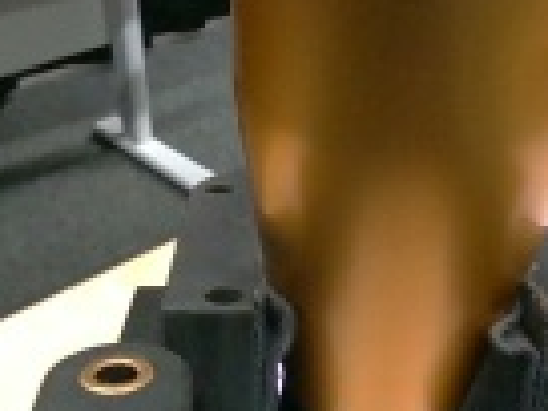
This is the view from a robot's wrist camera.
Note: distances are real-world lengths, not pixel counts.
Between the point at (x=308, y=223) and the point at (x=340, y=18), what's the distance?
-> 2.1 cm
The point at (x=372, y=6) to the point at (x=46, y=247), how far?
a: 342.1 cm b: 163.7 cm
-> b: 163.7 cm
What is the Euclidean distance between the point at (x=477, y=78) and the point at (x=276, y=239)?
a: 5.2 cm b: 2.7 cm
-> b: 2.7 cm
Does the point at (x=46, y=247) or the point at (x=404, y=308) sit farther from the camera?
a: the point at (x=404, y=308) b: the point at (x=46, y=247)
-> b: the point at (x=46, y=247)
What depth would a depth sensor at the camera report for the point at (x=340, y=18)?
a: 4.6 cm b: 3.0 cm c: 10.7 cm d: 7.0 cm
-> d: 7.0 cm
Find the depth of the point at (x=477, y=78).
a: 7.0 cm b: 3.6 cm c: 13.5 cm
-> a: 7.0 cm
